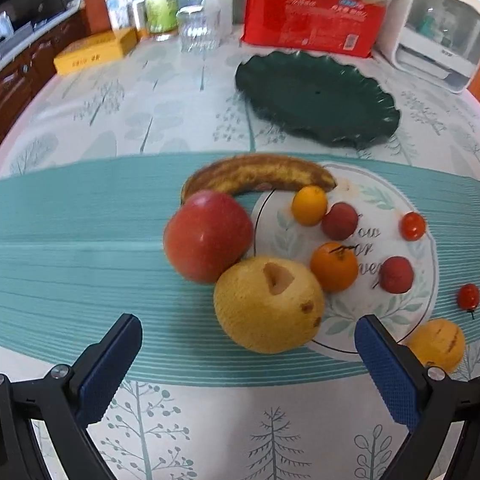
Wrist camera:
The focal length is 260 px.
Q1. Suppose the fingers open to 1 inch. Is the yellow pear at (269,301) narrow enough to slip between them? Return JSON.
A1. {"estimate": false}

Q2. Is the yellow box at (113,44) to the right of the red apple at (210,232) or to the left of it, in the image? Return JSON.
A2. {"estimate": "left"}

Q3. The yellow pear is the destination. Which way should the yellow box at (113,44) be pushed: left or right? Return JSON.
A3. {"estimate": "right"}

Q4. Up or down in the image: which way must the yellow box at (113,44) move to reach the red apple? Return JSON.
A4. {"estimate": "down"}

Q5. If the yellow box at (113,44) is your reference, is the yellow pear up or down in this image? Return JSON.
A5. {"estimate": "down"}

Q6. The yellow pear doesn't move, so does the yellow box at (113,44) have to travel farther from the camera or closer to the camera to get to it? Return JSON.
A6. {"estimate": "closer"}

